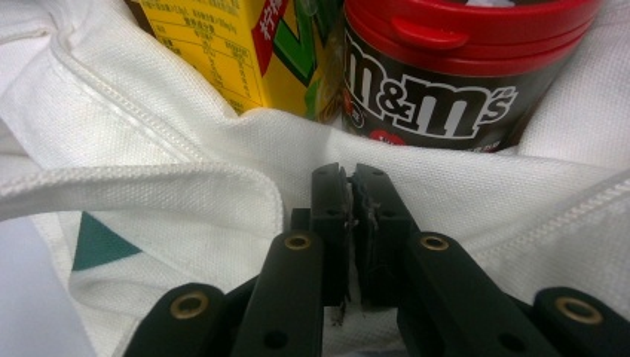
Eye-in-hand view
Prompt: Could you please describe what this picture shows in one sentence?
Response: A black two-fingered gripper is in front of a white fabric bag holding a yellow carton and a dark brown M&M's container with a red lid.

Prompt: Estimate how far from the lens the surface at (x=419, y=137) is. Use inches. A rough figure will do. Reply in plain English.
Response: The camera sees the surface at (x=419, y=137) at a depth of 3in.

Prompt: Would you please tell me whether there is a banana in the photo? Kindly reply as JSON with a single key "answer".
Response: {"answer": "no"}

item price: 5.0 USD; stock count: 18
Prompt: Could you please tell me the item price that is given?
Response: The item price is 5.0 USD.

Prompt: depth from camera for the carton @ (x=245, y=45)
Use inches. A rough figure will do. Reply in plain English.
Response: The carton @ (x=245, y=45) has a depth from the camera of 4in.

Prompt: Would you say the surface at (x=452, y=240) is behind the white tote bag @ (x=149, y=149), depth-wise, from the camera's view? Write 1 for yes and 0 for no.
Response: 0

